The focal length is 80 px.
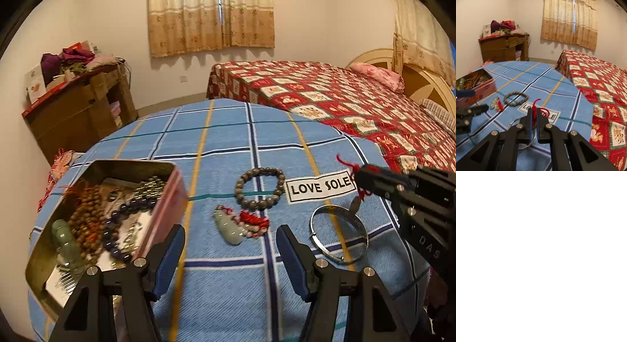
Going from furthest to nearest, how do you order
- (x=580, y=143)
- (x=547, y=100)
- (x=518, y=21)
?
(x=518, y=21) > (x=547, y=100) > (x=580, y=143)

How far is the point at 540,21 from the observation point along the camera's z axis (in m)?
1.61

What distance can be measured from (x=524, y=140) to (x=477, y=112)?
101mm

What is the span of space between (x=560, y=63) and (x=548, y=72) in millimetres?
1044

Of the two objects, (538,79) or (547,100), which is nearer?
(547,100)

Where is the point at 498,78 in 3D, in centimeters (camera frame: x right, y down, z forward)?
(-17.6, -3.2, 29.9)

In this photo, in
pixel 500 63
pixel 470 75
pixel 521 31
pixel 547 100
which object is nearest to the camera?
pixel 547 100

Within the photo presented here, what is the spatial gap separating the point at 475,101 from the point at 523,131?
0.21 m

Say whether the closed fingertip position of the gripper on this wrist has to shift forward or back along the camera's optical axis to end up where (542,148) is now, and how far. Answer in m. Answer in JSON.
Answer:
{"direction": "back", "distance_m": 0.019}

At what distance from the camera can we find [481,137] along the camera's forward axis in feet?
0.34

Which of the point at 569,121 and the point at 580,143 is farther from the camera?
the point at 569,121

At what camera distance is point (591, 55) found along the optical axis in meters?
1.85

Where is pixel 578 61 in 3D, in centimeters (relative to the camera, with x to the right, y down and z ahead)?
(32.3, -20.7, 62.9)

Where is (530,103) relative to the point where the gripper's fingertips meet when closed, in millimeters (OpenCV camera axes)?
(-17, 4, 77)

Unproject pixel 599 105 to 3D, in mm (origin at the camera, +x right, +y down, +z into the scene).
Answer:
(202, 63, 218)

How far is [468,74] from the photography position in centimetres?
23.3

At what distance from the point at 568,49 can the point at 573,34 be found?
462 mm

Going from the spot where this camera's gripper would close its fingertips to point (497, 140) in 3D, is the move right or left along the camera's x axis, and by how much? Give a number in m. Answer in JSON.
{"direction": "left", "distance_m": 0.027}

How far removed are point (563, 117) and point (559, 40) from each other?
6.750ft

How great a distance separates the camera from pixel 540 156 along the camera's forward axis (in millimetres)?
95

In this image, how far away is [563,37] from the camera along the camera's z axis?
1698 millimetres

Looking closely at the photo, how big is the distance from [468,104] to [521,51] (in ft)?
5.72

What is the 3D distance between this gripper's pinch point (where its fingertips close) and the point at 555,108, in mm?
77

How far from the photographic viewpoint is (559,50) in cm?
200.9

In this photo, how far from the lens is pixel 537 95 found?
0.23m

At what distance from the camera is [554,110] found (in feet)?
0.59

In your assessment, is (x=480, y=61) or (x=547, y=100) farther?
(x=480, y=61)
